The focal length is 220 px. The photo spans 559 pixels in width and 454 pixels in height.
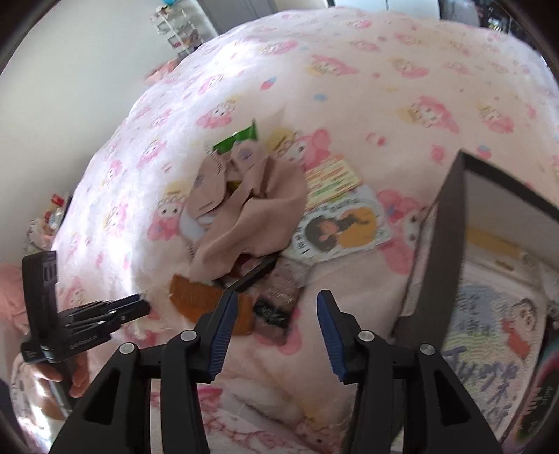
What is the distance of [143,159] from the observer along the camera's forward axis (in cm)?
36.9

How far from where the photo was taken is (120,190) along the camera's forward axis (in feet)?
1.16

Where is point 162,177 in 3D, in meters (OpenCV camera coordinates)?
(-0.193, -0.105, 0.317)

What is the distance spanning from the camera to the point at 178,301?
229 millimetres

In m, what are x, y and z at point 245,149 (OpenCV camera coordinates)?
(-0.037, -0.102, 0.230)

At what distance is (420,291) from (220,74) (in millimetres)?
585

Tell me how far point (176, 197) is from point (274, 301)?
0.21m

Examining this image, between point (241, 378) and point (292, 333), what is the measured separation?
0.07 metres

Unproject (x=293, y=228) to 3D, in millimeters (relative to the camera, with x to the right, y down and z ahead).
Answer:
(16, -10, 210)

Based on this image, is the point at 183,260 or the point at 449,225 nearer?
the point at 449,225

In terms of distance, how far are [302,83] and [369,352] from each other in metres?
0.35

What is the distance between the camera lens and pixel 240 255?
0.23 metres

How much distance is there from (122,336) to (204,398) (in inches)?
5.98

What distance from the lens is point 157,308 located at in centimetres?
23.4

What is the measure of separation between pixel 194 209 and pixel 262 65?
332 mm

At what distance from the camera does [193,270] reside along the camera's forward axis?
227 millimetres

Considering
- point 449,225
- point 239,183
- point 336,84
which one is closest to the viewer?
point 449,225

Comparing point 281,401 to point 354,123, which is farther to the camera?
point 354,123

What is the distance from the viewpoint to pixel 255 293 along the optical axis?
8.09 inches

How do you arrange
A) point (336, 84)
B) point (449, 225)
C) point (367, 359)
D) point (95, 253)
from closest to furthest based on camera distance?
point (367, 359)
point (449, 225)
point (336, 84)
point (95, 253)

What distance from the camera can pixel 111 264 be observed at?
0.935ft

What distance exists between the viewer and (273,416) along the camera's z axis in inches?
6.35

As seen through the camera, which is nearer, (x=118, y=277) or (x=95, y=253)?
(x=118, y=277)
